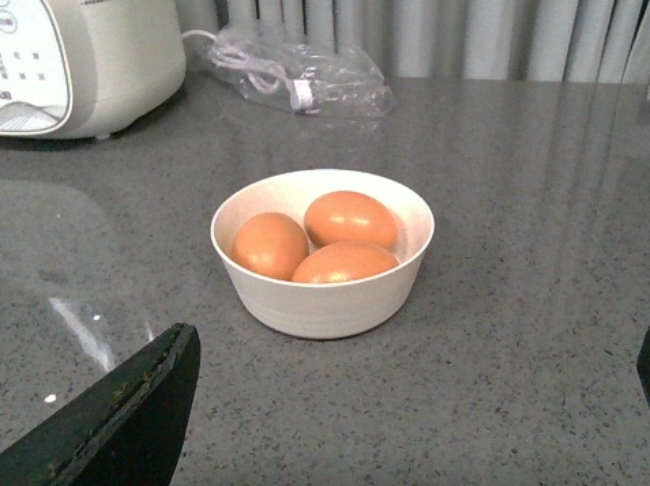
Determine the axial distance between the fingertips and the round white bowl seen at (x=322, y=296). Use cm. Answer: About 12.3 cm
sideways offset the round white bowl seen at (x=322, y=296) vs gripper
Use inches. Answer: 1.1 in to the left
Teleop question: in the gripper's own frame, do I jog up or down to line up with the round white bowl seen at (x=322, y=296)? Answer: Down
